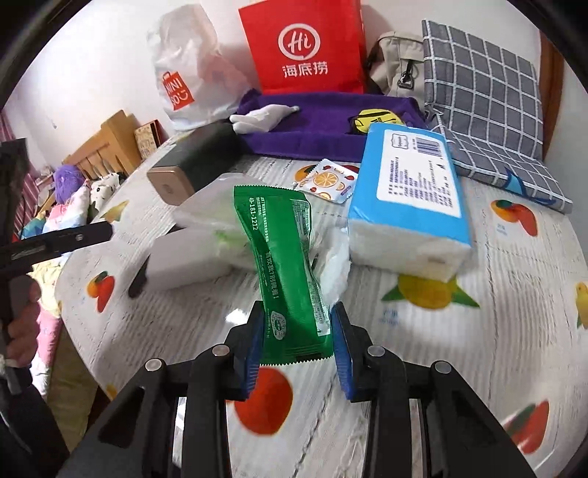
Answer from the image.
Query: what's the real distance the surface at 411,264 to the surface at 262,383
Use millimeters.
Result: 138 millimeters
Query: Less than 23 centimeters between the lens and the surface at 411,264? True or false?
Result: True
